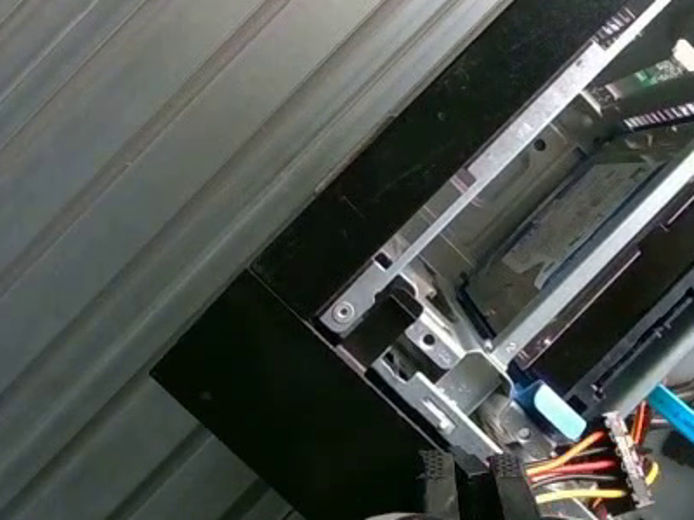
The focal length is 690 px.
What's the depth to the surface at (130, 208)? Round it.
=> The surface at (130, 208) sits 35 cm from the camera.
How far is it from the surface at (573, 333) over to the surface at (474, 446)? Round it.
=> From the surface at (573, 333) to the surface at (474, 446) it is 4 cm.
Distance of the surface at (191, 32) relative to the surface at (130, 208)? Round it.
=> The surface at (130, 208) and the surface at (191, 32) are 9 cm apart.
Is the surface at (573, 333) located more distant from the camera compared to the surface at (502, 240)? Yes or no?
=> No.
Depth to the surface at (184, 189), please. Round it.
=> The surface at (184, 189) has a depth from the camera of 35 cm.
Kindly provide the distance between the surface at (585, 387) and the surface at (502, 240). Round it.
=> The segment joining the surface at (585, 387) and the surface at (502, 240) has a length of 16 cm.
